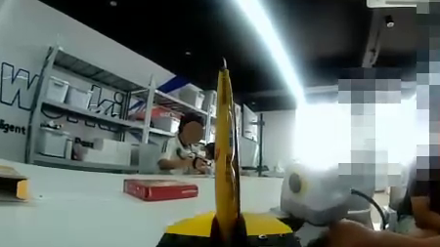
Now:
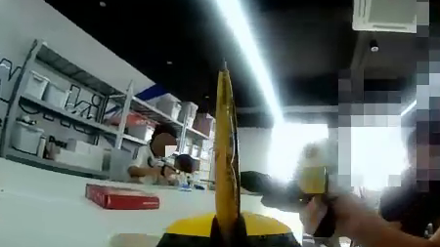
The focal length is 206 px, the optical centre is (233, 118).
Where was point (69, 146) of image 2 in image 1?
[96, 146]
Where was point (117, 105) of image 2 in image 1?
[140, 100]
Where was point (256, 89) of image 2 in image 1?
[277, 72]
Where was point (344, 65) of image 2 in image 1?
[362, 43]
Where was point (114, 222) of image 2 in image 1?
[155, 212]
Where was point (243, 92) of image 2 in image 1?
[264, 75]
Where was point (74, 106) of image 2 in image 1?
[97, 106]
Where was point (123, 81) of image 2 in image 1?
[144, 76]
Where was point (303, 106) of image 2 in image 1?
[325, 86]
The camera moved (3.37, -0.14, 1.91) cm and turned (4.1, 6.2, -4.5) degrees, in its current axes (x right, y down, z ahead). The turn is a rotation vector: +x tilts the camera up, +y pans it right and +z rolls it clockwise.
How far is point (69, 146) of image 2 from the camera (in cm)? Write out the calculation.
Match in image 1: (96, 146)
Lens distortion: too large to triangulate
Depth by eye: about 184.5 cm
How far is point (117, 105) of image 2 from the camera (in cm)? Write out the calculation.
Match in image 1: (140, 100)
Lens distortion: too large to triangulate
Depth by eye: about 297.0 cm
